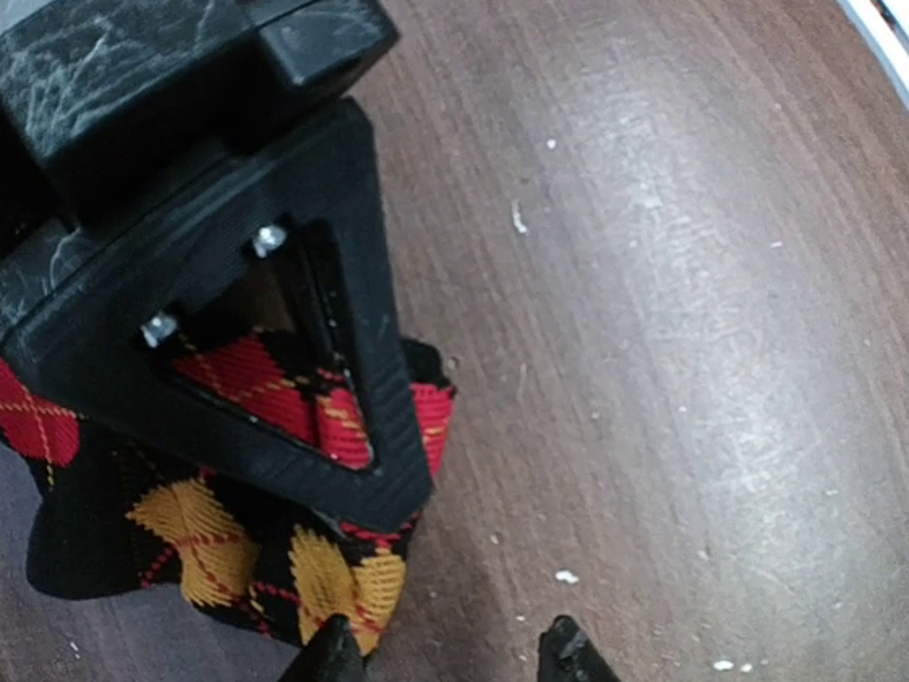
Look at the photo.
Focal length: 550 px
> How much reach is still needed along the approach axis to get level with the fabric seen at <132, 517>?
Roughly 1.3 in
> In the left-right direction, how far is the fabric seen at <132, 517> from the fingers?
Left: 3.4 in
